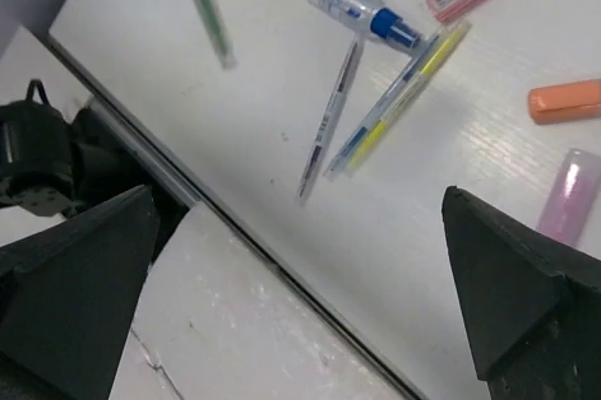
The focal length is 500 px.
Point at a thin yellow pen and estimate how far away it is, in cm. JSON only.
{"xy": [417, 83], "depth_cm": 39.3}
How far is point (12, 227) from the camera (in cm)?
59.5
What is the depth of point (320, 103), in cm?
43.3
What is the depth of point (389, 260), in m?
0.379
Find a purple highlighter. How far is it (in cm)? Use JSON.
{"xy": [582, 171], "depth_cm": 32.3}
